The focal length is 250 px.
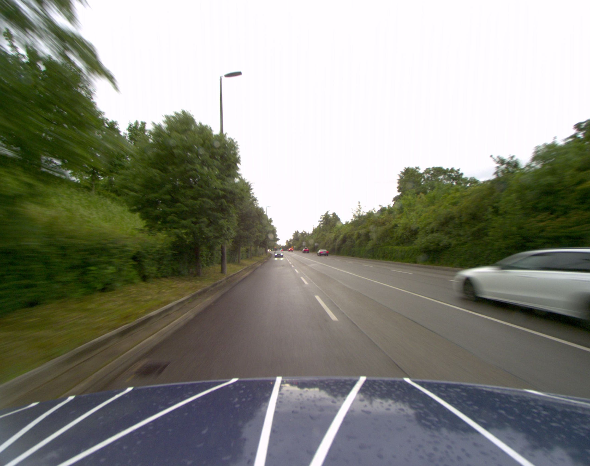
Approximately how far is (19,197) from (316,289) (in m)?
8.86

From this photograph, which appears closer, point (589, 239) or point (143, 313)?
point (143, 313)

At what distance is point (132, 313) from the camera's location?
508 centimetres

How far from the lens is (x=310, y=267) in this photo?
2167 centimetres

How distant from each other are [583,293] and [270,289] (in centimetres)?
874

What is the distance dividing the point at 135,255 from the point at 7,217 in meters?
4.98

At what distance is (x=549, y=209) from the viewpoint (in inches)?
489

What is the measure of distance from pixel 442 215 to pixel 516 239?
22.0ft

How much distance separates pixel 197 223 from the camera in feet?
30.7

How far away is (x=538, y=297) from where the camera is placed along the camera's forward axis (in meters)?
5.33

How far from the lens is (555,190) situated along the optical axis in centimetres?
1233

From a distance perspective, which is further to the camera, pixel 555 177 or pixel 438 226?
pixel 438 226

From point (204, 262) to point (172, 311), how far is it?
8665mm

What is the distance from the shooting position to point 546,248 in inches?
443

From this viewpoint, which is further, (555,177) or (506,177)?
(506,177)

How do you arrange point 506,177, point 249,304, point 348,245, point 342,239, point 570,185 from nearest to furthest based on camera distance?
point 249,304
point 570,185
point 506,177
point 348,245
point 342,239

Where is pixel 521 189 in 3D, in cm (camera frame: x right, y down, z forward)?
(1083, -201, 1288)

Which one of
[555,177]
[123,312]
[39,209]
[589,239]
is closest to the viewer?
[39,209]

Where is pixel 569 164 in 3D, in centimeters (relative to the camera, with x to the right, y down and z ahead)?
(1234, -300, 1233)

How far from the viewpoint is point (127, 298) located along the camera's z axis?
239 inches

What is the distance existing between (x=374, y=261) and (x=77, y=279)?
25953mm

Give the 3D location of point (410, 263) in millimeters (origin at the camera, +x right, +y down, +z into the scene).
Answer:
(9714, 2674, 21585)

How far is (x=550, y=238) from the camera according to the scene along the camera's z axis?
442 inches
